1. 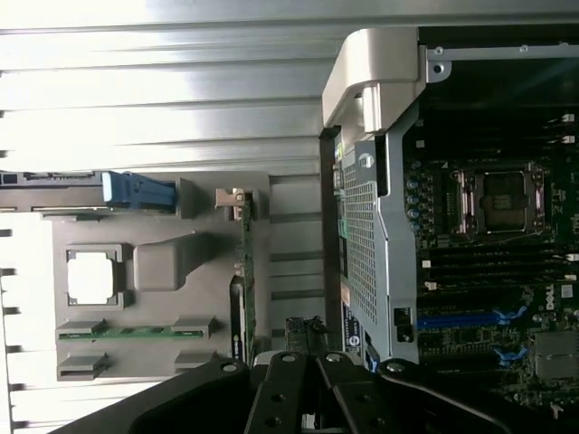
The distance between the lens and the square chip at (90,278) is 34 centimeters.
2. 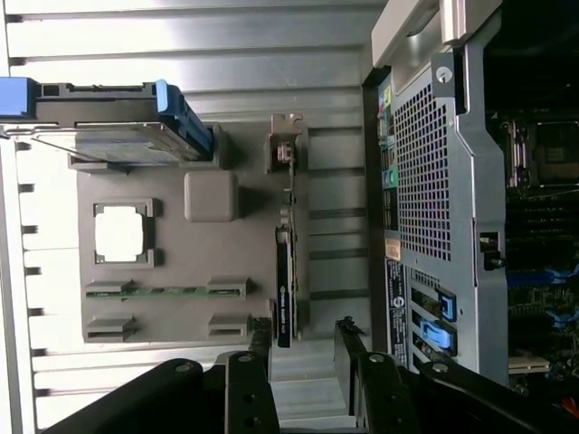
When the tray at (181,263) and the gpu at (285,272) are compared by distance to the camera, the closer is the gpu.
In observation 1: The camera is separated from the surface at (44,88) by 36 centimeters.
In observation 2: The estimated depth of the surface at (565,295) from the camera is 34 centimeters.
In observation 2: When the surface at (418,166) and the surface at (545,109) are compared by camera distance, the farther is the surface at (545,109).
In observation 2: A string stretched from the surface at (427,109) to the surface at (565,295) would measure 25 centimeters.
